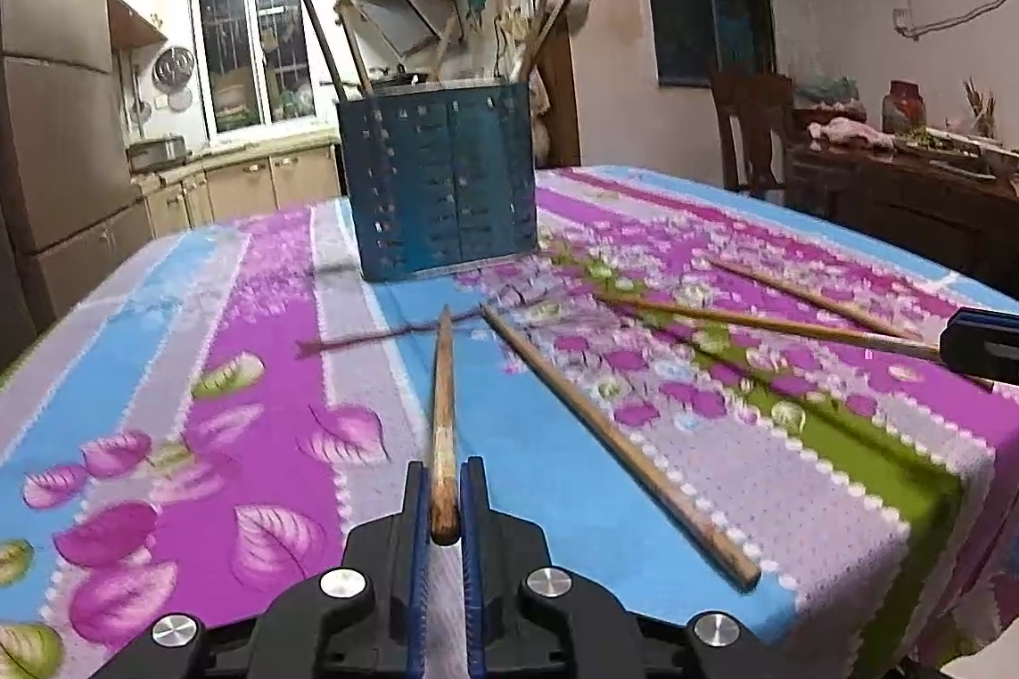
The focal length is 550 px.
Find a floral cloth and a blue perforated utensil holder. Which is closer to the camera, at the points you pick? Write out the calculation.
Floral cloth: pixel (159, 456), depth ≈ 22.6 cm
Blue perforated utensil holder: pixel (448, 184), depth ≈ 39.4 cm
Depths: 22.6 < 39.4
Closer to the camera: floral cloth
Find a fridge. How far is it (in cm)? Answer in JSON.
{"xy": [34, 82], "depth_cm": 69.9}
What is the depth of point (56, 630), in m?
0.131
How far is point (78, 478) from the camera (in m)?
0.213
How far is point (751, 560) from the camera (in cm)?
13.1
